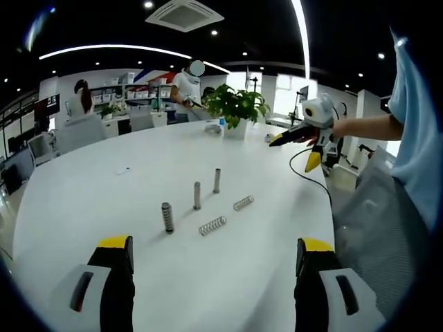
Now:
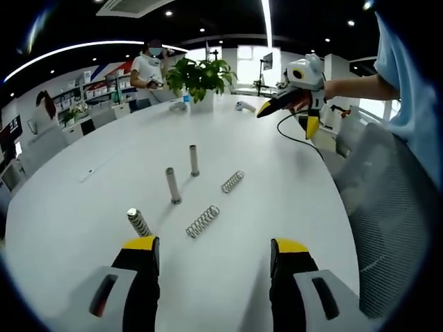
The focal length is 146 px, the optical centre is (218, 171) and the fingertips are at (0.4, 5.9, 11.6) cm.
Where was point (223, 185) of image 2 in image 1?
[235, 204]
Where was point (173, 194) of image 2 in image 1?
[196, 202]
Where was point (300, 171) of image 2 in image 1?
[303, 204]
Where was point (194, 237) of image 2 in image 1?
[203, 235]
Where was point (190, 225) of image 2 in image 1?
[203, 225]
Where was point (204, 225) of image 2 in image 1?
[213, 228]
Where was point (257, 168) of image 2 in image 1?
[268, 196]
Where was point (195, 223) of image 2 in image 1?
[207, 225]
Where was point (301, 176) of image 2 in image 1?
[303, 209]
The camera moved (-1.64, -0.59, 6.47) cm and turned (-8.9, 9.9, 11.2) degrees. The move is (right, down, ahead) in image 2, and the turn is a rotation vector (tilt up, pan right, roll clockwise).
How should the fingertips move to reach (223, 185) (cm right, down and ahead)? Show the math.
Match in image 1: (235, 204)
Lens distortion: too large to triangulate
Estimated depth ≈ 23.2 cm
Right of the camera = (x - centre x) * depth / focal length = (223 - 218) * 23.2 / 146 = 0.8 cm
Down from the camera = (y - centre y) * depth / focal length = (185 - 171) * 23.2 / 146 = 2.2 cm
Offset = (right, down, depth) - fingertips = (0.8, 2.2, 23.2) - (0.4, 5.9, 11.6) = (0.4, -3.7, 11.6) cm
Would closing now pinch that exact spot? no
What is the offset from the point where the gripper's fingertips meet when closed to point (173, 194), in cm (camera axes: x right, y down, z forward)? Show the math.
Match in image 1: (196, 202)
Lens distortion: small
Corrected for the turn = (196, 202) rotated by (8.9, -9.9, -11.2) degrees = (175, 186)
Parallax in y = 186 - 194 = -8 px, too small to triangulate
Estimated depth ≈ 20.2 cm
Right of the camera ≈ -6.4 cm
Down from the camera ≈ 3.2 cm
Offset = (right, down, depth) - fingertips = (-6.4, 3.2, 20.2) - (0.4, 5.9, 11.6) = (-6.8, -2.7, 8.6) cm
Would closing now pinch that exact spot? no
